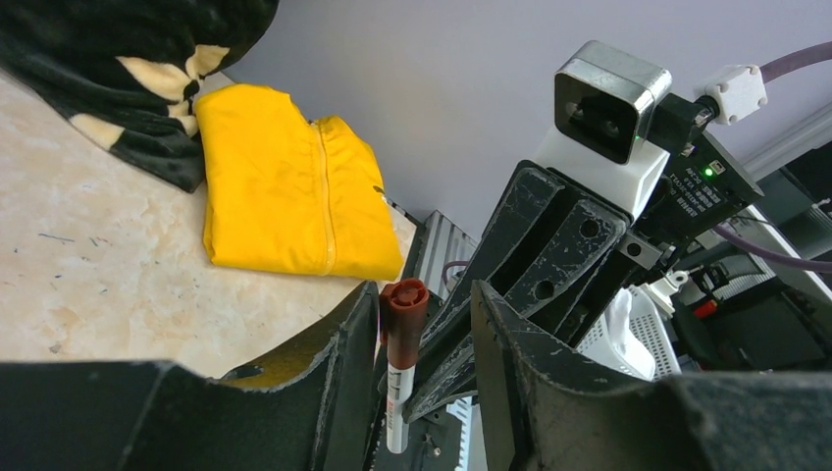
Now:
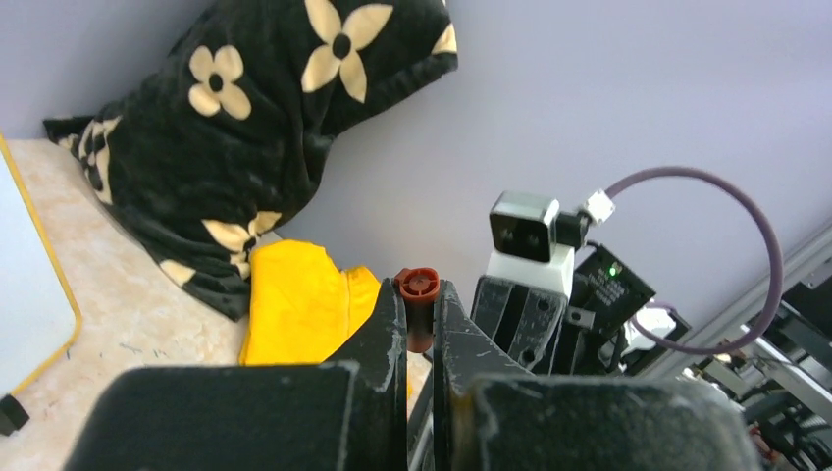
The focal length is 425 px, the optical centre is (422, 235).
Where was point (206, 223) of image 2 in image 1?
[125, 61]
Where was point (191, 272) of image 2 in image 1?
[118, 130]
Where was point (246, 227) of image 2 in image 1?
[183, 67]
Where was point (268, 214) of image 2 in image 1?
[211, 49]
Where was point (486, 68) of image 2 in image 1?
out of view
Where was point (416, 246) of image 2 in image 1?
[399, 93]
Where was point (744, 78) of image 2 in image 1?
out of view
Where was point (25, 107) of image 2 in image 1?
out of view
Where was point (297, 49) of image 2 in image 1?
out of view
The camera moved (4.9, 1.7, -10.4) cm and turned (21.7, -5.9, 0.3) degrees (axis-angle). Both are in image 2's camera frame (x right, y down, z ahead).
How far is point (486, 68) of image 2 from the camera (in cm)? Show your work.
In image 1: out of view, so can't triangulate
Depth ≈ 71.6 cm
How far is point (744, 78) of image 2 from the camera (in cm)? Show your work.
In image 1: out of view, so can't triangulate
Depth ≈ 64.0 cm
